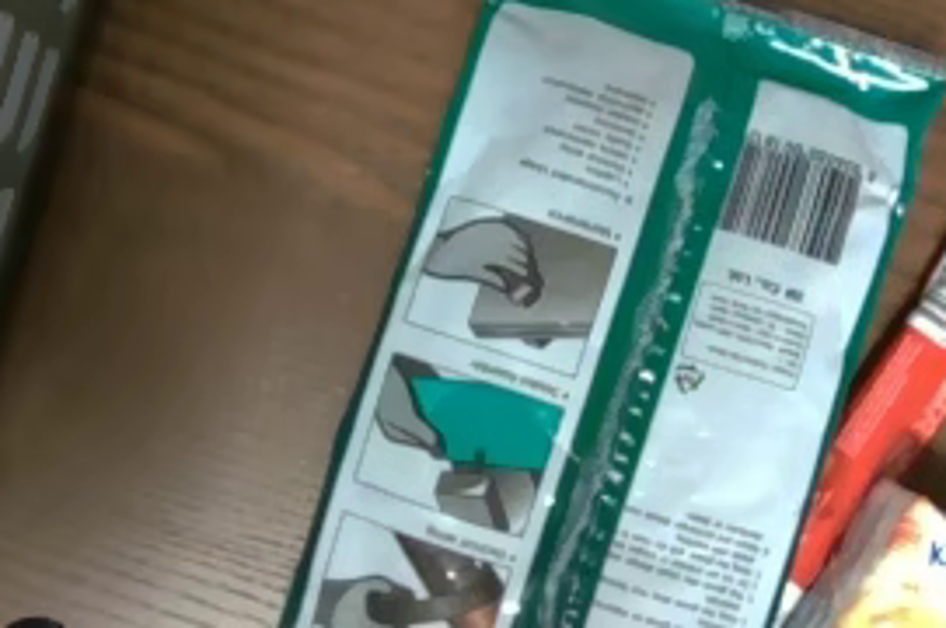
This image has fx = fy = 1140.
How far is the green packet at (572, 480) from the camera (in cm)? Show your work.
Real size ≈ 13.1 cm
Opposite edges: (351, 409), (789, 551)
Apparent size = √((789 - 351)² + (551 - 409)²) = 460 px
Depth = focal length · real size / apparent size = 1140 · 13.1 / 460 = 32.5 cm
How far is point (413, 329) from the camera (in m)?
0.321
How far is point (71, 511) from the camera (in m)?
0.329
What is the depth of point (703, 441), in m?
0.323
